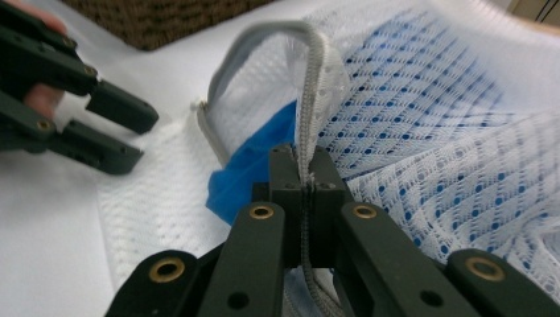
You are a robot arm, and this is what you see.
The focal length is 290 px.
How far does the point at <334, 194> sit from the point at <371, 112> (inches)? About 3.0 inches, straight-line.
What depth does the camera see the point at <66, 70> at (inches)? About 6.4 inches.
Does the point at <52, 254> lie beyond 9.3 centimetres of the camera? yes
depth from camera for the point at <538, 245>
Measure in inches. 4.5 inches, roughly.
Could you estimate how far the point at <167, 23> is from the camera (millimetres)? I'd estimate 270 millimetres.
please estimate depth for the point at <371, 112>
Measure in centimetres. 14.2 centimetres or so.
